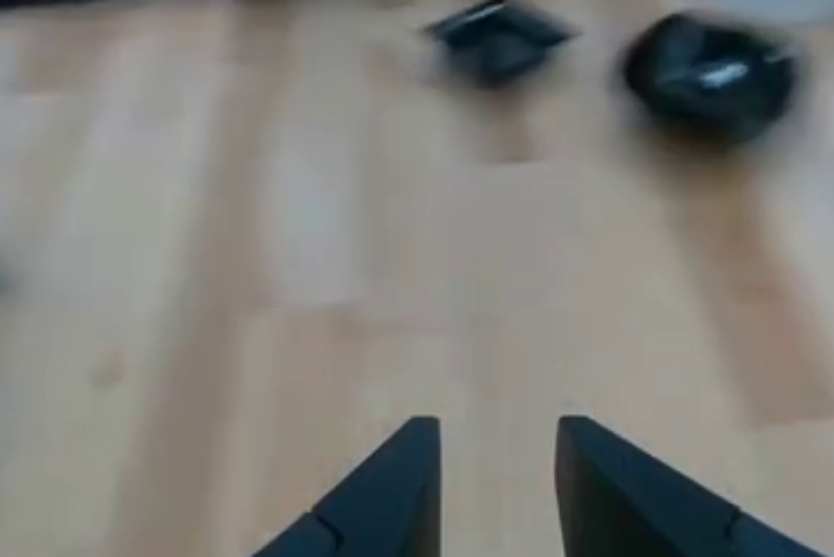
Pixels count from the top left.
The small square black plate near (499, 38) — depth?
1) 42 centimeters 2) 20 centimeters
Answer: 1
I'm wondering whether the small square black plate near (499, 38) is less wide than 7.4 centimeters.
1) No 2) Yes
Answer: 2
